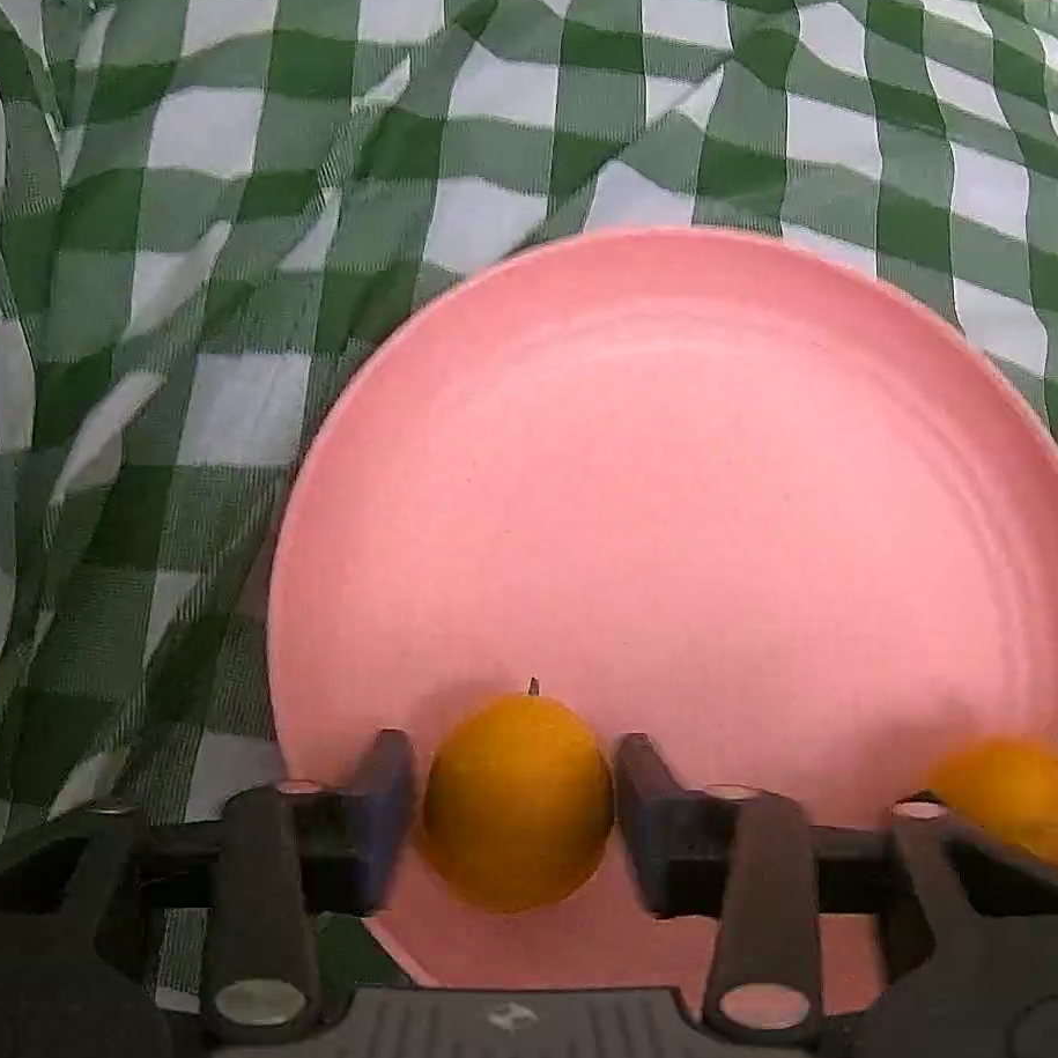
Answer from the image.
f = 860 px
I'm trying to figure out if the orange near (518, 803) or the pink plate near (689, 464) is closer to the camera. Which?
the orange
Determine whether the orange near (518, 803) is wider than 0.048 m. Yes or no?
no
